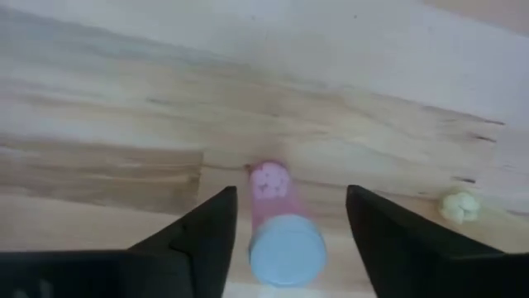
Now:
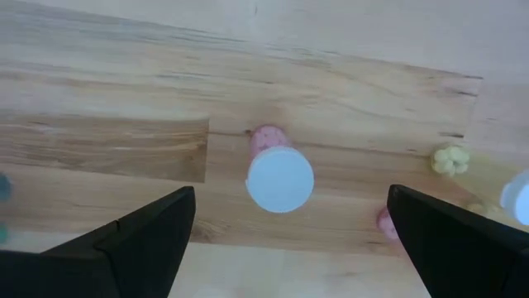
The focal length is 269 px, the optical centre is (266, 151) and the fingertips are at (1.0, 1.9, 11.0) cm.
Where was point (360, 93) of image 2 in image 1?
[374, 132]
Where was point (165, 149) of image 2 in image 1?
[152, 180]
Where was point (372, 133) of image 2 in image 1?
[381, 175]
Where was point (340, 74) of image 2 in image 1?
[355, 110]
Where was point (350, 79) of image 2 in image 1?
[365, 117]
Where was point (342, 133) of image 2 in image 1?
[350, 173]
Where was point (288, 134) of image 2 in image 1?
[291, 171]
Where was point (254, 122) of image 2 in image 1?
[254, 157]
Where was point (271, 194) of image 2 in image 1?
[276, 271]
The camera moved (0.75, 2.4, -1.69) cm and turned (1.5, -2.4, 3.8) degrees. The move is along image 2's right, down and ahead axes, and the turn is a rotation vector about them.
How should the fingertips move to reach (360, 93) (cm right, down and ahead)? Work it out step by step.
Match in image 1: (374, 132)
Lens distortion: small
Without the rotation = (374, 132) rotated by (-1.5, 2.4, -3.8) degrees = (386, 131)
Disparity in y = 131 − 93 = 38 px
Pixels from centre = 131 − 151 = -20 px
Depth = (focal length × move down − pixels from centre × move ahead) / disparity = (269 × 2.4 − (-20) × (-1.69)) / 38 = (645.6 − 33.8) / 38 = 611.8 / 38 = 16.1 cm
Right of the camera = (x − centre x) × depth / focal length = (360 − 266) × 16.1 / 269 = 5.6 cm
Down from the camera = (y − centre y) × depth / focal length = (93 − 151) × 16.1 / 269 = -3.5 cm
Offset = (right, down, depth) − fingertips = (5.6, -3.5, 16.1) − (1.0, 1.9, 11.0) = (4.6, -5.4, 5.1) cm
Between the fingers? no
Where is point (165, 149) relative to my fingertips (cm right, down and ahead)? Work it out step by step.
Match in image 1: (152, 180)
Lens distortion: small
Without the rotation = (152, 180) rotated by (-1.5, 2.4, -3.8) degrees = (167, 194)
Disparity in y = 194 − 149 = 45 px
Pixels from centre = 194 − 151 = 43 px
Depth = (focal length × move down − pixels from centre × move ahead) / disparity = (269 × 2.4 − 43 × (-1.69)) / 45 = (645.6 − (-72.67)) / 45 = 718.27 / 45 = 16.0 cm
Right of the camera = (x − centre x) × depth / focal length = (165 − 266) × 16.0 / 269 = -6.0 cm
Down from the camera = (y − centre y) × depth / focal length = (149 − 151) × 16.0 / 269 = -0.1 cm
Offset = (right, down, depth) − fingertips = (-6.0, -0.1, 16.0) − (1.0, 1.9, 11.0) = (-7.0, -2.0, 5.0) cm
Between the fingers? no
